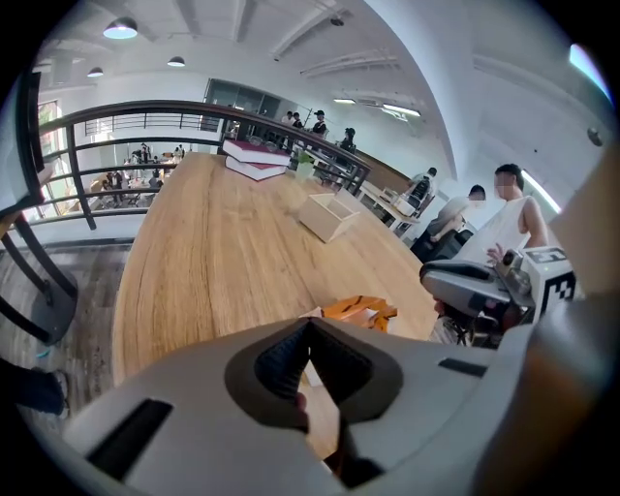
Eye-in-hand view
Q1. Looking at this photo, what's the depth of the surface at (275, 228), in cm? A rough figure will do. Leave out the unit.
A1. 36

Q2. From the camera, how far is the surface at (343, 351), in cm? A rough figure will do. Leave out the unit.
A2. 6

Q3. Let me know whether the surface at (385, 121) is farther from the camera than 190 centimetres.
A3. Yes.

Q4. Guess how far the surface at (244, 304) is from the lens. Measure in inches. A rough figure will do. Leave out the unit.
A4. 8

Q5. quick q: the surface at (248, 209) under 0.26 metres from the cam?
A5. No.

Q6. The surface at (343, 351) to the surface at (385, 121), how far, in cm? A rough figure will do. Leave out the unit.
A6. 636

